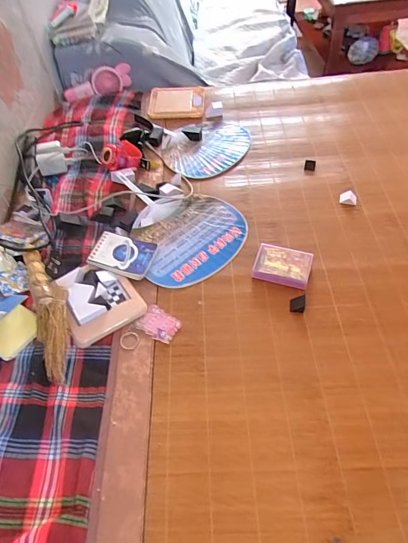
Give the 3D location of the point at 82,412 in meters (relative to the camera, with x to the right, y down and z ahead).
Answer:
(-0.168, 0.197, 0.516)

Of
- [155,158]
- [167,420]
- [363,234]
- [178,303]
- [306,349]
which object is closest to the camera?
[167,420]

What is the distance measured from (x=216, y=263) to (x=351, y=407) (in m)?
0.323

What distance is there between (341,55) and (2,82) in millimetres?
2155

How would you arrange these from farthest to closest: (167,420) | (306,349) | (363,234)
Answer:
1. (363,234)
2. (306,349)
3. (167,420)

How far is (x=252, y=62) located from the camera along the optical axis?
1678 mm

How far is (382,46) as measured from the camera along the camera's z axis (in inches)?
89.08

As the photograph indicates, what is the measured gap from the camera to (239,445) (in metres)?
0.492

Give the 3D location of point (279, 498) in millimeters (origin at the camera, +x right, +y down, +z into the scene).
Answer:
(93, 278, 453)

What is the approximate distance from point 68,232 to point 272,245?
1.285ft

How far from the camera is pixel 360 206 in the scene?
2.468 ft

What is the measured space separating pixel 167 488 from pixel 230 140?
0.759 m

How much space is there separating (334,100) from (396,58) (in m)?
1.640

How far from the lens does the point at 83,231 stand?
0.732m

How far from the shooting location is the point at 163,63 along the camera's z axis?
3.586 ft

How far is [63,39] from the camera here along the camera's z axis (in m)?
1.066

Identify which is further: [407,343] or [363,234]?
[363,234]

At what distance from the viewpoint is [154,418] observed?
0.517 metres

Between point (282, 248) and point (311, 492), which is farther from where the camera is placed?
point (282, 248)

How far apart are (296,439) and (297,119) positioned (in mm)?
779

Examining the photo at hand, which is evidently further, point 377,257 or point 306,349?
point 377,257

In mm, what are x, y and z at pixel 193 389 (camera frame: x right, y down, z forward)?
(-15, 172, 542)

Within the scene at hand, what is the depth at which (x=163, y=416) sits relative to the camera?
51.8cm
